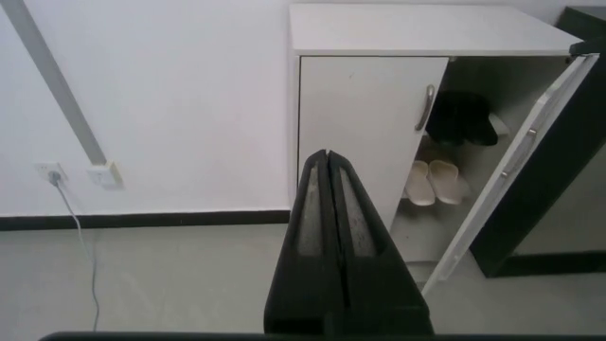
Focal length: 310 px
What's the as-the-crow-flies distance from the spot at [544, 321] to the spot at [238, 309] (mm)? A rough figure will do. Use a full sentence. A string stretched from the spot at [544, 321] to the spot at [238, 309] would measure 1082 mm.
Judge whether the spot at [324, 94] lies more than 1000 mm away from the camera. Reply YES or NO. NO
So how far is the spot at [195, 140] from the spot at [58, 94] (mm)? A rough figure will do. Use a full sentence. The distance separating the spot at [195, 140] and the spot at [58, 94] is roughly 386 mm.
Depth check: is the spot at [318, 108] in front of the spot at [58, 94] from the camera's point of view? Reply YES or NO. YES
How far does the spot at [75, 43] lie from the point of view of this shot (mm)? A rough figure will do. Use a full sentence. The spot at [75, 43] sits 794 mm from the camera.
